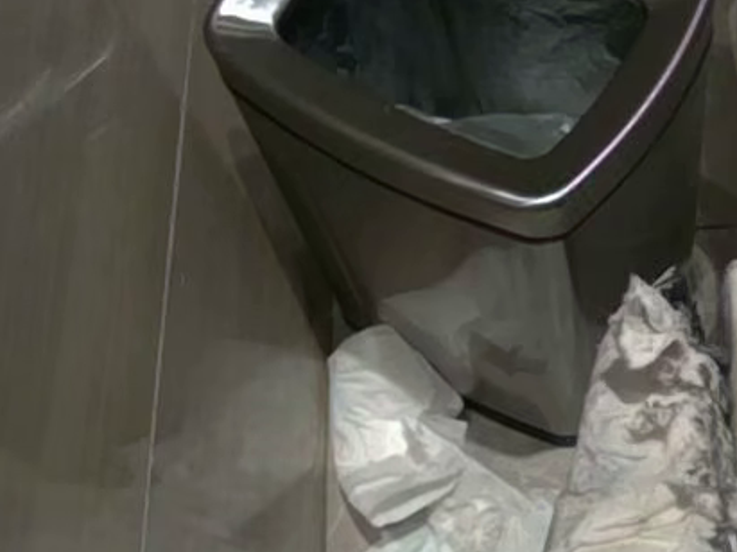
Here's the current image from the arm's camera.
> So how far away from us is pixel (641, 58) in this picture, in m?
Roughly 0.59 m
> So how far away from us is pixel (264, 79) in this picture, in m?
Roughly 0.61 m
> So how far away from us is pixel (415, 172) in this picture, in m?
Roughly 0.58 m
> So how far away from us is pixel (350, 138) in this picture, in m?
Roughly 0.59 m
> So how far away from us is pixel (92, 183) in this picture, in m?
Roughly 0.53 m
> So how far away from us is pixel (95, 323) in this picture, in m?
Roughly 0.52 m
> Estimate depth: pixel (533, 518). In m, please.
Roughly 0.76 m
